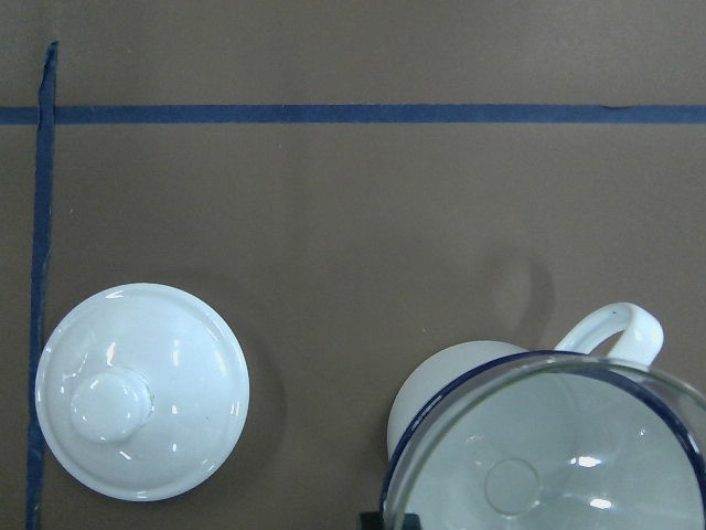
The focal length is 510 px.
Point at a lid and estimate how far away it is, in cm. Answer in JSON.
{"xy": [143, 387], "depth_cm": 23.4}
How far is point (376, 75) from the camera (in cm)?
26.8
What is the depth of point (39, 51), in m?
0.28
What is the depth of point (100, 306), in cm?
25.5
